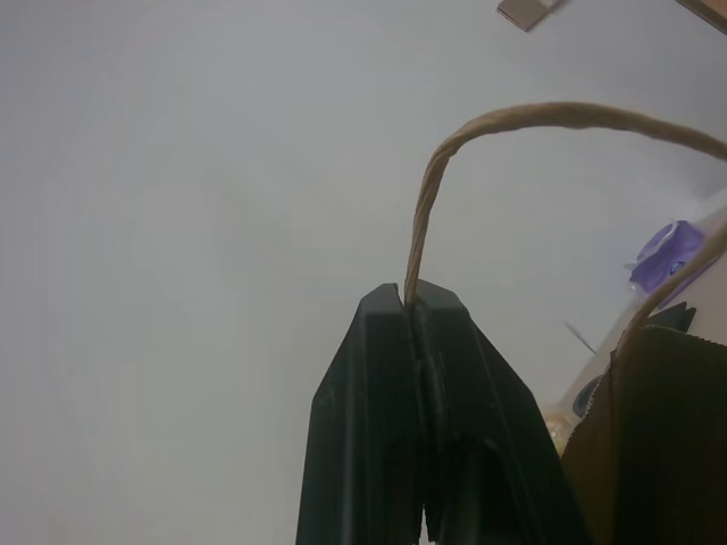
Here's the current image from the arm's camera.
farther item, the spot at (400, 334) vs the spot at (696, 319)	spot at (696, 319)
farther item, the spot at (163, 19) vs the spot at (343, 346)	spot at (163, 19)
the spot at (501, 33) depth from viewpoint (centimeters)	89.7
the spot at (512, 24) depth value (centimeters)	90.2
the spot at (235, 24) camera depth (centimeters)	85.1
